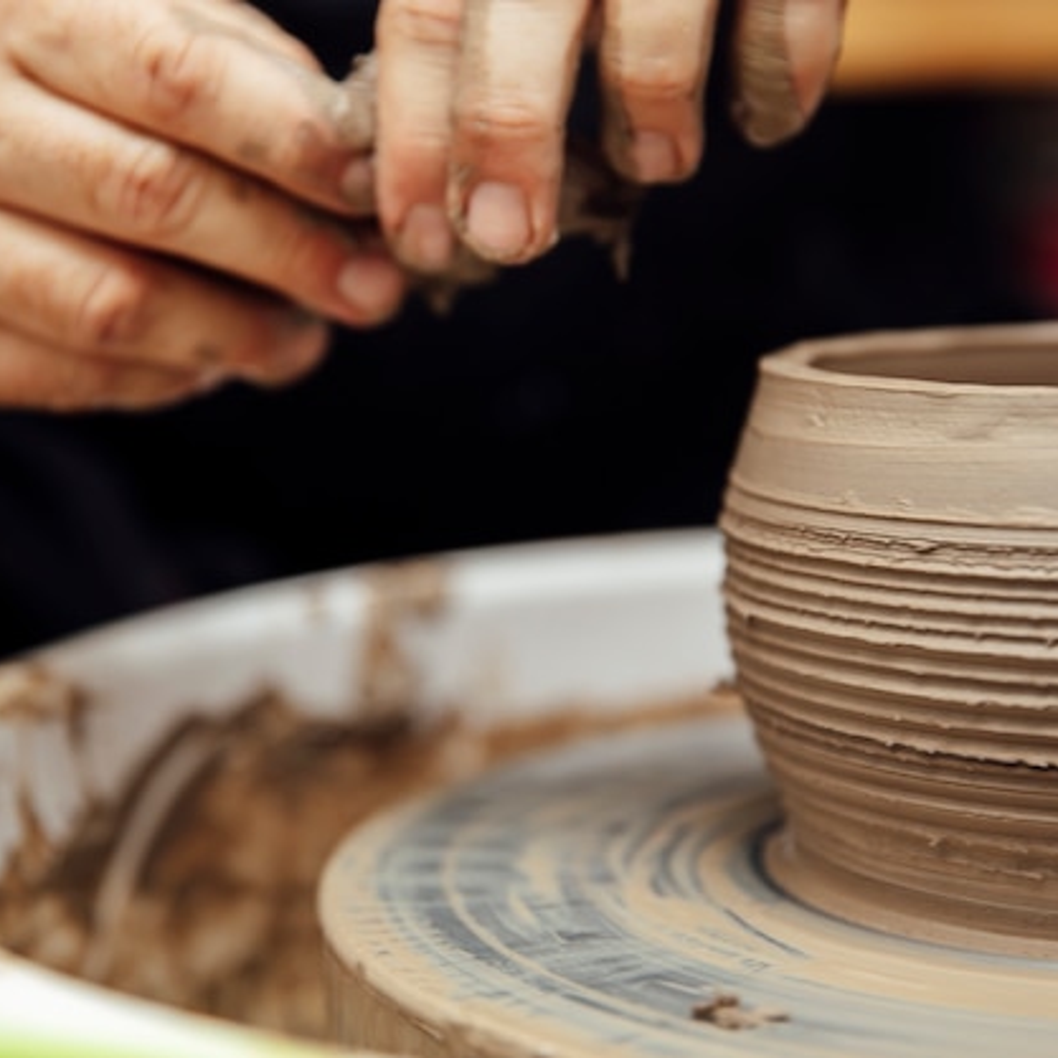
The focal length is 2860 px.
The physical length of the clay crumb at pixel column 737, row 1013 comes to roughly 1.7 centimetres.
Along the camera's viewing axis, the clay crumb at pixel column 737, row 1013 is 50.1 centimetres out.
